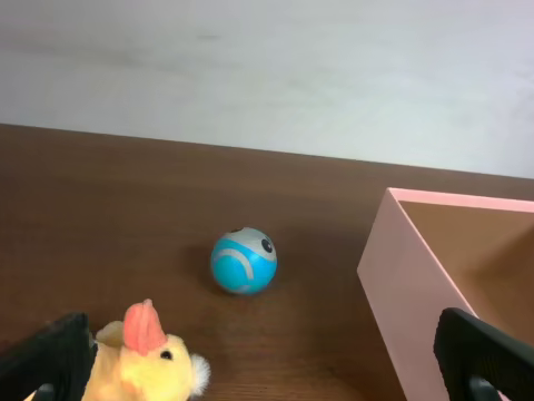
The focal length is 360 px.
Looking at the image, does the blue-striped ball sit to the right of the end effector?

no

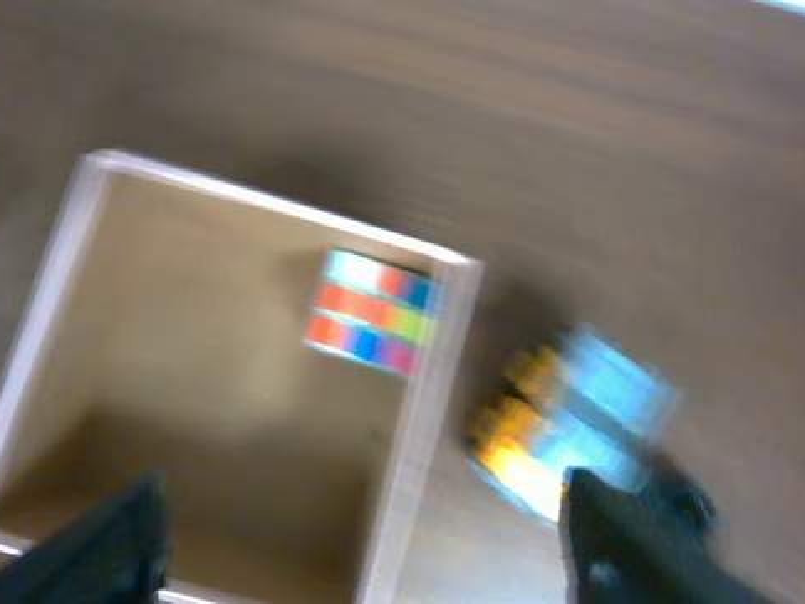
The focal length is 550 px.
Looking at the image, does the colour cube seen at (371, 321) sit to the right of the end effector?

yes

